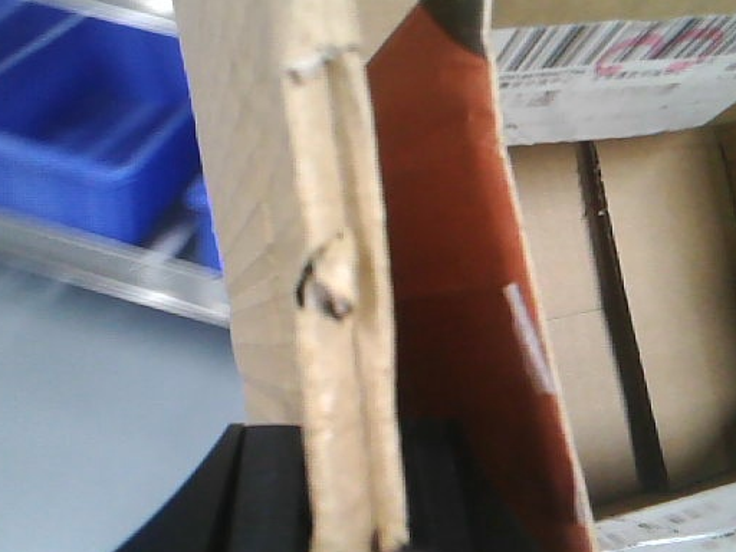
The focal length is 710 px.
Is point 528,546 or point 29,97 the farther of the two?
point 29,97

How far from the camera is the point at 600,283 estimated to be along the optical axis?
297 mm

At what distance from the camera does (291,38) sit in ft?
0.246

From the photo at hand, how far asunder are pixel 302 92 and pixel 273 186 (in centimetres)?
2.5

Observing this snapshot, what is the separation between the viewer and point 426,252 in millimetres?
159

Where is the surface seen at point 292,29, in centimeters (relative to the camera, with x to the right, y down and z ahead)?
(-0.8, -2.6, 7.5)

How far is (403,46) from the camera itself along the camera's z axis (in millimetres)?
145

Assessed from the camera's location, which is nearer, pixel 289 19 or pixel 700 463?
pixel 289 19

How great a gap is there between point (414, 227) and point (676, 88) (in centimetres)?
14.8

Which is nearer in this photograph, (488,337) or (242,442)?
(242,442)

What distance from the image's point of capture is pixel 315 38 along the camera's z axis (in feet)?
0.244

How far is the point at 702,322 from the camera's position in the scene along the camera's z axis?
0.303 metres

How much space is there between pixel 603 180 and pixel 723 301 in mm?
73

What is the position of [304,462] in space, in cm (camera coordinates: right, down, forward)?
(-0.8, 2.3, 8.8)

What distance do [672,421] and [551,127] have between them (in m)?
0.128

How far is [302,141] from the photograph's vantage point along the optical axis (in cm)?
7.6

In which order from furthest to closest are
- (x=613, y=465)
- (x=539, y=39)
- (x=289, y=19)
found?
1. (x=613, y=465)
2. (x=539, y=39)
3. (x=289, y=19)

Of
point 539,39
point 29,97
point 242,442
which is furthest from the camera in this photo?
point 29,97

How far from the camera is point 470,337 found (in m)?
0.147

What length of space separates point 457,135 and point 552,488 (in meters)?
0.066

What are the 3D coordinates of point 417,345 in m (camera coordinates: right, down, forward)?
(0.012, 0.017, 0.173)

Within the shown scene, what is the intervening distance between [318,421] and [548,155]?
0.240m

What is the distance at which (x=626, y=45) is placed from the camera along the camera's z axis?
0.735ft
